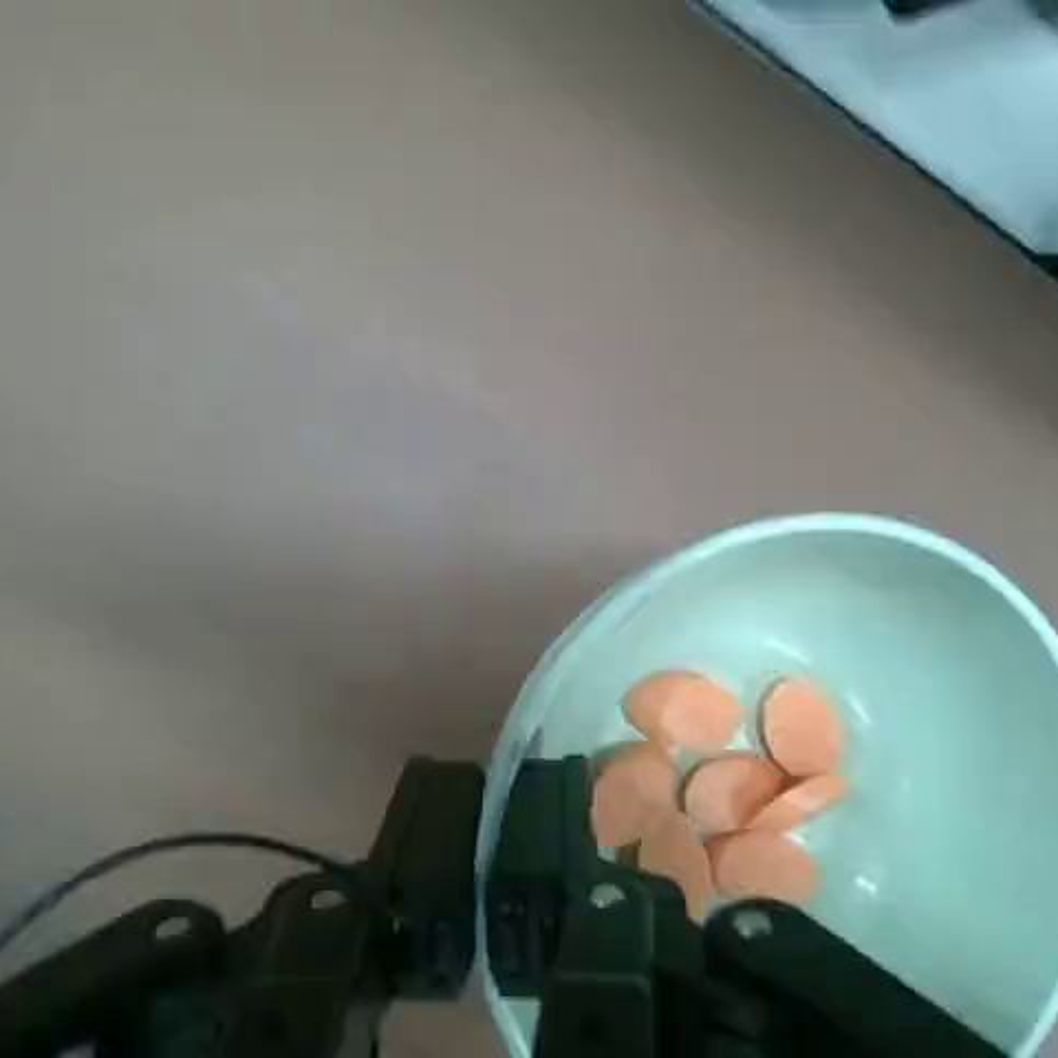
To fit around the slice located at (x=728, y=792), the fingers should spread 2.0 cm.
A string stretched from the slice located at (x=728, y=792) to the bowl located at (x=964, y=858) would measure 4.9 cm.
